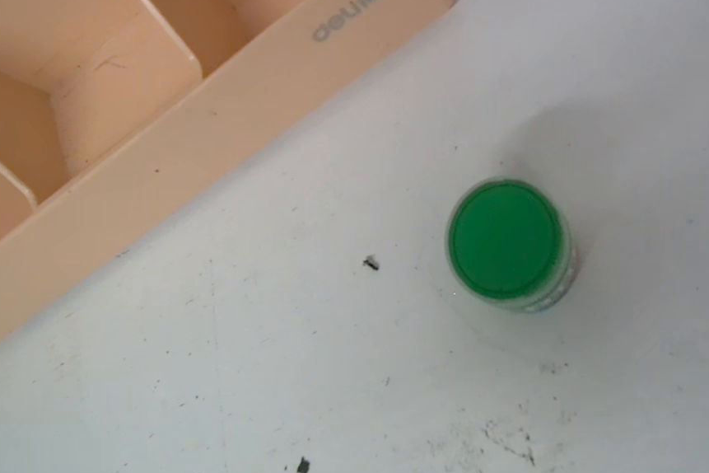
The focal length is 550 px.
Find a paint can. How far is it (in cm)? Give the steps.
Location: (504, 241)
Edges: (467, 291), (554, 205)
Apparent span = √((554 − 467)² + (291 − 205)²) = 122 px
Real span ≈ 3.1 cm
Depth = focal length × real span / apparent span = 550 × 3.1 / 122 = 14.0 cm
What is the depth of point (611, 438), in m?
0.162
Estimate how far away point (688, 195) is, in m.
0.165
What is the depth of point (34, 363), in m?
0.253
